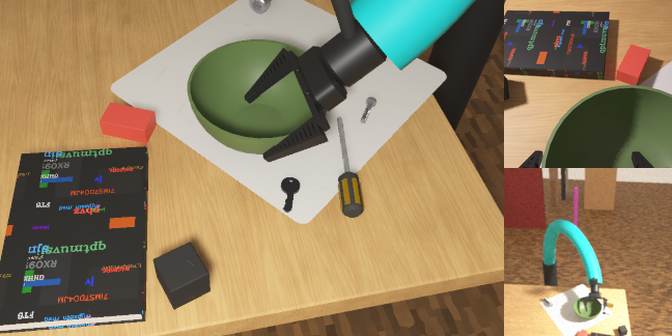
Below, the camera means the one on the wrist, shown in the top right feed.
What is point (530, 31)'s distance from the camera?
0.27m

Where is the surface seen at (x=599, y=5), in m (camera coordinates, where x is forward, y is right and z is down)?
(0.312, 0.022, -0.138)

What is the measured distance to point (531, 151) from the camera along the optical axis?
7.10 inches

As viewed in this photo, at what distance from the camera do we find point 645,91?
14.9 centimetres

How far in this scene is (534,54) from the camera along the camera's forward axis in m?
0.24

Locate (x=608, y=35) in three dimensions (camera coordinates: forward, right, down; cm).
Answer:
(27.0, 3.2, -7.6)

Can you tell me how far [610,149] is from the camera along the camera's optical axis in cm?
16.9

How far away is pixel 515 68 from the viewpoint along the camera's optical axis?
9.05 inches

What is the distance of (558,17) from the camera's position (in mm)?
278

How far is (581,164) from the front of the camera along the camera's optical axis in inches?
6.16

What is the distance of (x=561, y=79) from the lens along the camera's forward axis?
0.758 feet

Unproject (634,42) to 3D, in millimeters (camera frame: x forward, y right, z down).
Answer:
(257, 71, -61)
